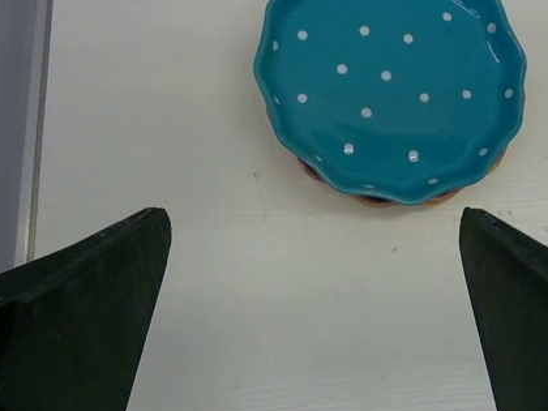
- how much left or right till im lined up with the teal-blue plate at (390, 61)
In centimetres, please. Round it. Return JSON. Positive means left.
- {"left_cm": -5}
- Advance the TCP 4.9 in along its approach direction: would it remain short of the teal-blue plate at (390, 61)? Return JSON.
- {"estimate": true}
